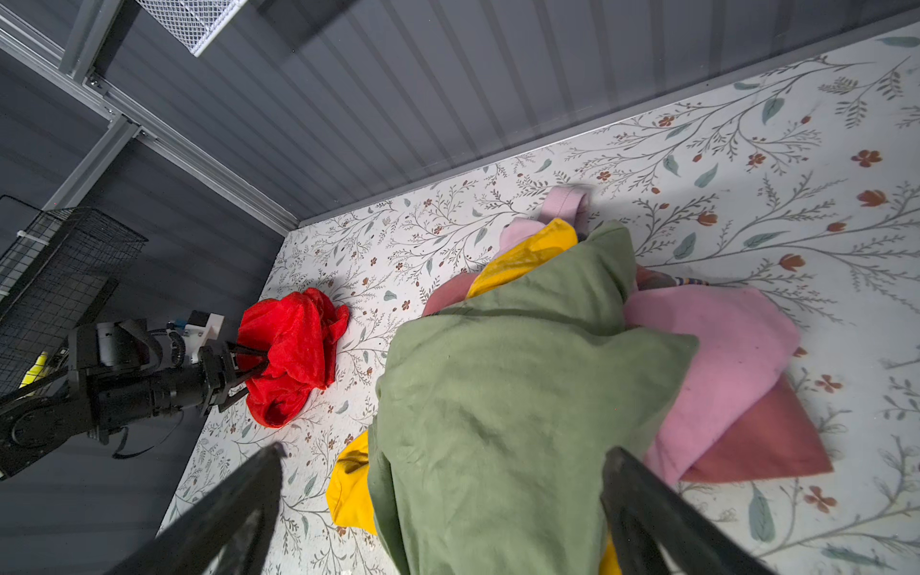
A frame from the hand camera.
- tool tip to the pink cloth at (749, 338): 26.6 cm.
- left or right from the gripper to the green cloth at (522, 382): Right.
- the green cloth at (522, 382) depth along approach from the fingertips: 10.2 cm.
